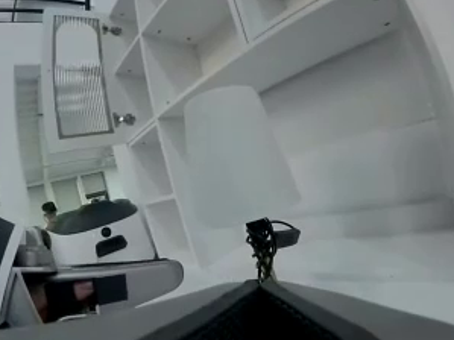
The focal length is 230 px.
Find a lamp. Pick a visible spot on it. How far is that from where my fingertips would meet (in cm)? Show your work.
Where the fingertips would meet: pixel (245, 283), depth ≈ 10.7 cm
Lamp: pixel (237, 157), depth ≈ 27.8 cm
Forward = object depth - fingertip depth = 27.8 - 10.7 = 17.1 cm
Right of the fingertips ≈ -1.9 cm
Down from the fingertips ≈ -7.6 cm
Straight-line distance = √(forward² + right² + down²) = √(17.1² + (-1.9)² + (-7.6)²) = 18.8 cm
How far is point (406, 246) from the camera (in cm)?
47.4
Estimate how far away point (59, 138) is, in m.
0.67
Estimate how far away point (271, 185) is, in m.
0.28
